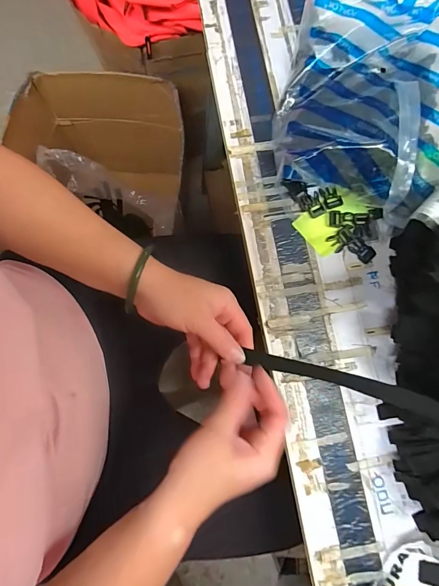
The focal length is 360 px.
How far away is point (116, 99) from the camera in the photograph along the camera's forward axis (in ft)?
2.902

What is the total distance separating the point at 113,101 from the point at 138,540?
95.3 centimetres

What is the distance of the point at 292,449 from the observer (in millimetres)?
423

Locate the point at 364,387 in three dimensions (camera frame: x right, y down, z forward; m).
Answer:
(0.127, 0.080, 0.335)

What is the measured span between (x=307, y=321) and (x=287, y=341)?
35 mm

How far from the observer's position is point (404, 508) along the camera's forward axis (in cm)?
42.5

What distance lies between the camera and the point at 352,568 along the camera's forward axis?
41.4cm

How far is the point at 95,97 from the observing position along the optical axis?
0.879 meters

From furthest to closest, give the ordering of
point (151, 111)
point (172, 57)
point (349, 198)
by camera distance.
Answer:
point (151, 111)
point (172, 57)
point (349, 198)

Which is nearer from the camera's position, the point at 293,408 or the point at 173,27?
the point at 293,408

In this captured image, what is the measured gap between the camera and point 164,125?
0.988 metres

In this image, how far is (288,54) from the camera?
500 millimetres

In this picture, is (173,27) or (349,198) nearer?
(349,198)

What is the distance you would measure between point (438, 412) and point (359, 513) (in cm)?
17.1

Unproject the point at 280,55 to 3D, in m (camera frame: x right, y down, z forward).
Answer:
(0.089, -0.353, 0.498)

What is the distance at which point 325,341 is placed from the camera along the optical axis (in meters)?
0.442

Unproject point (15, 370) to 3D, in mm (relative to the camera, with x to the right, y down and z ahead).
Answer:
(-141, 52, 245)

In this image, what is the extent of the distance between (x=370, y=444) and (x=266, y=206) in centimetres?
30.1

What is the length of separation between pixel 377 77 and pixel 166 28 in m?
0.557

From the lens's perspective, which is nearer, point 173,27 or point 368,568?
point 368,568

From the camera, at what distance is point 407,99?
412 mm

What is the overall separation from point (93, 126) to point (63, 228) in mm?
863

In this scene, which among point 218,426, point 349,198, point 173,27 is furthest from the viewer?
point 173,27
